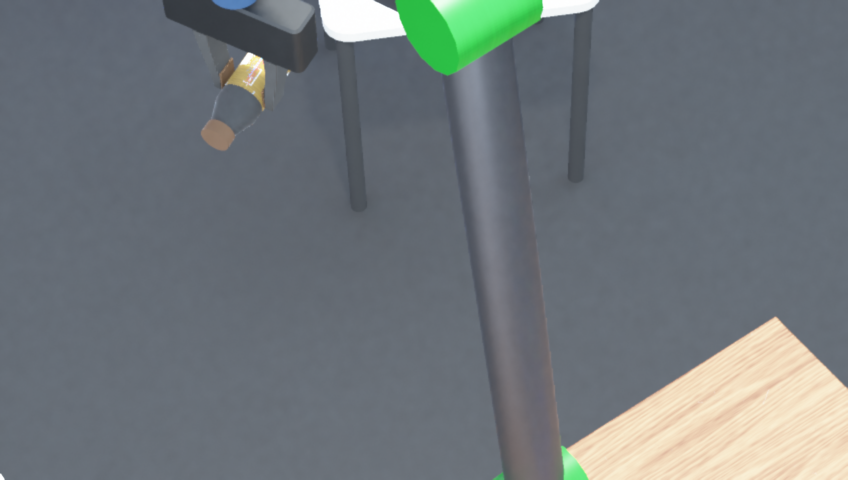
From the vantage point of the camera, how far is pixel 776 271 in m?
3.401

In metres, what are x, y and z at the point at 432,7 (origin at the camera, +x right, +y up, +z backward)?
(0.006, 0.166, -1.452)

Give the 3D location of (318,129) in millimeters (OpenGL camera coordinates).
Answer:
(-188, 196, -3617)

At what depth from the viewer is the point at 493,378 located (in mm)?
1776

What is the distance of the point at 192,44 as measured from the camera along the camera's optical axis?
3.749m

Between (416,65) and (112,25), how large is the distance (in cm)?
57.7

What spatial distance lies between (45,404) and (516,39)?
1101 millimetres

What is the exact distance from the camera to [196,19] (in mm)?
1884

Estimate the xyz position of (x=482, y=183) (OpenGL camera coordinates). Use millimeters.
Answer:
(46, 44, -1590)

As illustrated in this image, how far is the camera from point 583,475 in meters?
1.906

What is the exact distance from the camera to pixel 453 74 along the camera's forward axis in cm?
151.4

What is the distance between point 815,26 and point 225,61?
78.74 inches

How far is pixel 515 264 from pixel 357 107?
65.45 inches

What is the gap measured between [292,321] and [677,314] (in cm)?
63.6

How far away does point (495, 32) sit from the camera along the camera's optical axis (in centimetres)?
147.2

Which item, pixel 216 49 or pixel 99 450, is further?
pixel 99 450

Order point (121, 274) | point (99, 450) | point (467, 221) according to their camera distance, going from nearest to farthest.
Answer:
1. point (467, 221)
2. point (99, 450)
3. point (121, 274)

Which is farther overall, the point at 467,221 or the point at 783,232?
the point at 783,232

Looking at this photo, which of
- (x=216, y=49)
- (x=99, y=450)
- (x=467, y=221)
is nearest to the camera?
(x=467, y=221)

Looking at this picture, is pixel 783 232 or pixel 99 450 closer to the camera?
pixel 99 450

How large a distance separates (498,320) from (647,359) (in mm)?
1628

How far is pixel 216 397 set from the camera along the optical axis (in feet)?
10.769

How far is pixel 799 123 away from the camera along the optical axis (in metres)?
3.594
